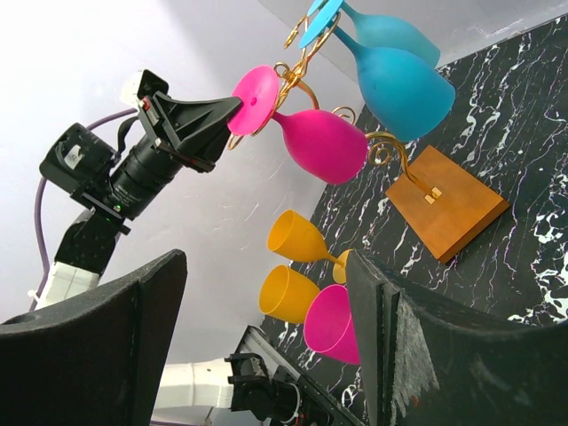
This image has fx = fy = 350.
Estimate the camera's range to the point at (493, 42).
About 65.3 cm.
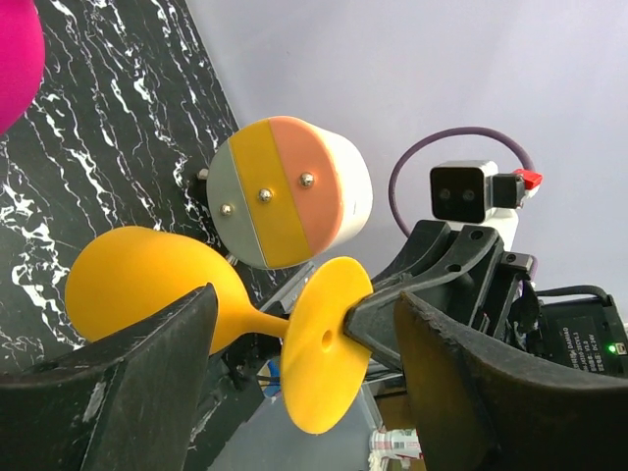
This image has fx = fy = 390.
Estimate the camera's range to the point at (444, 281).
About 21.0 cm.
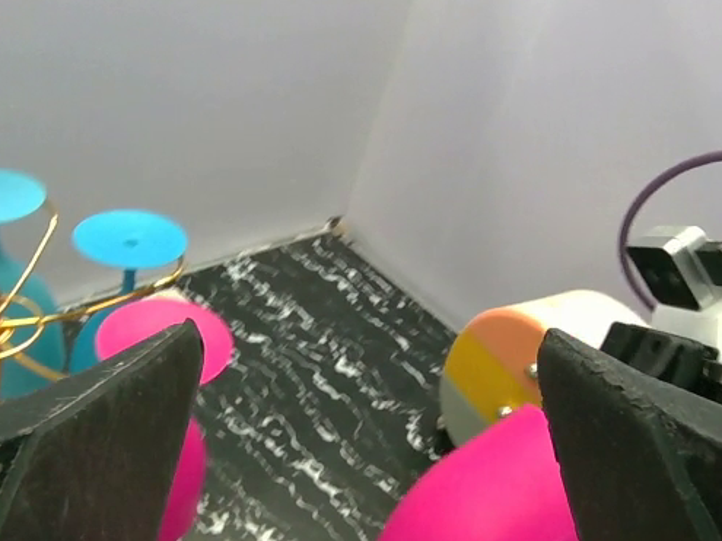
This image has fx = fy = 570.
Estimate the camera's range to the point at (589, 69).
About 76.6 cm.
